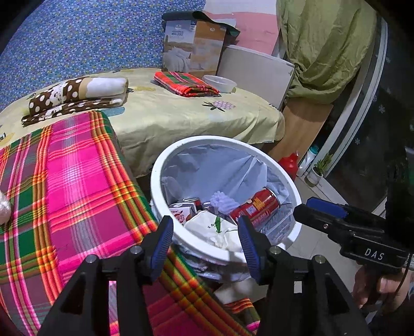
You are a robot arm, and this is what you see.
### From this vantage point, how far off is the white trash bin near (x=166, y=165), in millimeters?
Roughly 239 millimeters from the viewpoint.

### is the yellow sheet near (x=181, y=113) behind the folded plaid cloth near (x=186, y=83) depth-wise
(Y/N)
N

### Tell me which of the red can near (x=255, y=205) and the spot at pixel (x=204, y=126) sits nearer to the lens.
Looks like the red can near (x=255, y=205).

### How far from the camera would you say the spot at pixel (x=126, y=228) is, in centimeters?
It's 15 centimeters away.

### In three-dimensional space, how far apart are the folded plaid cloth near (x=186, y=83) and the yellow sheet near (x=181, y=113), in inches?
About 13 inches apart.

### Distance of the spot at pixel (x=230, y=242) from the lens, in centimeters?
Roughly 19 centimeters from the viewpoint.

